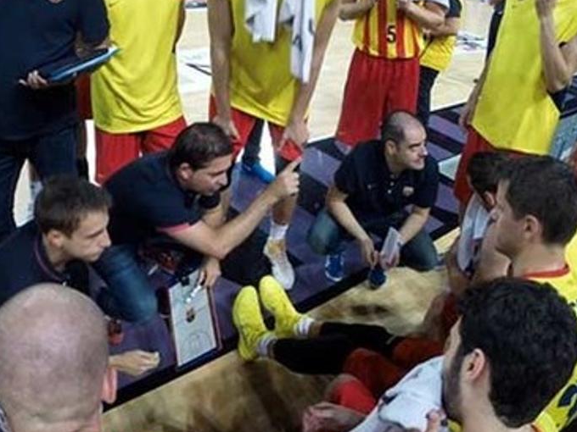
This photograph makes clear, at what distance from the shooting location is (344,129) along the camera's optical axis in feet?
13.8

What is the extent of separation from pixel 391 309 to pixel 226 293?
31.8 inches

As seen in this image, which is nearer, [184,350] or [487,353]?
[487,353]

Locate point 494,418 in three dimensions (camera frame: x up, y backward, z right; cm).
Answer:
(-41, -151, 42)

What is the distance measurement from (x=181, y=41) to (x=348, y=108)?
425 centimetres

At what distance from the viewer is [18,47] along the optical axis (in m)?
2.69

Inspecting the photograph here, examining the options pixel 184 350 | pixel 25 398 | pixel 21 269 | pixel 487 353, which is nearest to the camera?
pixel 25 398

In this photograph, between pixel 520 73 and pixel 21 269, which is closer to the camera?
pixel 21 269

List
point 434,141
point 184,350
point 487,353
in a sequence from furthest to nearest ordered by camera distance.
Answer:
point 434,141 → point 184,350 → point 487,353

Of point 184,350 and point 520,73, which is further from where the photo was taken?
point 520,73

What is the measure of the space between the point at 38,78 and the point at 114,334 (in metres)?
1.07

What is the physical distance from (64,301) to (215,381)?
6.00 feet

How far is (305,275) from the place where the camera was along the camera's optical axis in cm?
368

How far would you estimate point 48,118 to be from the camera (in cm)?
287

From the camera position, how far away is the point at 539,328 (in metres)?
1.51

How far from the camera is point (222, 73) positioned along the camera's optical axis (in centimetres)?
317

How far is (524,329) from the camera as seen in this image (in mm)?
1498

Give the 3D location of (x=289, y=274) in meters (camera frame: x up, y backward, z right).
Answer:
(-0.28, -3.54, 0.00)

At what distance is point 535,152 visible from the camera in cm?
355

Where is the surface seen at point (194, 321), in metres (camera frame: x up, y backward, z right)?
(-0.42, -2.84, -0.37)

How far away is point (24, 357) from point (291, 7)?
85.3 inches

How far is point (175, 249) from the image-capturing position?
3012 millimetres

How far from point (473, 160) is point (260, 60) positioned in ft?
3.24
